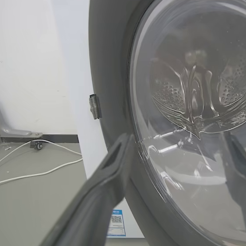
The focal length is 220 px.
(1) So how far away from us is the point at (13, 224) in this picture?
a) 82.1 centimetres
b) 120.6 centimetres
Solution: a) 82.1 centimetres
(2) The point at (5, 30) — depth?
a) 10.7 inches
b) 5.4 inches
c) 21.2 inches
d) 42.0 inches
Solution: d) 42.0 inches
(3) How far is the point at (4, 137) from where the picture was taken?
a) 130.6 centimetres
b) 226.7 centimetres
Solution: a) 130.6 centimetres
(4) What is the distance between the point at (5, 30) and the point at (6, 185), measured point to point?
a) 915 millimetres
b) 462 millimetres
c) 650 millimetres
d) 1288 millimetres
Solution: c) 650 millimetres
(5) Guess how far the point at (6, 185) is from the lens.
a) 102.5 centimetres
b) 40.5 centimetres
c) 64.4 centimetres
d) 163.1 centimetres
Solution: a) 102.5 centimetres
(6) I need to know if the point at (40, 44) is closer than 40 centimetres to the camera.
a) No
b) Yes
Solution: a) No
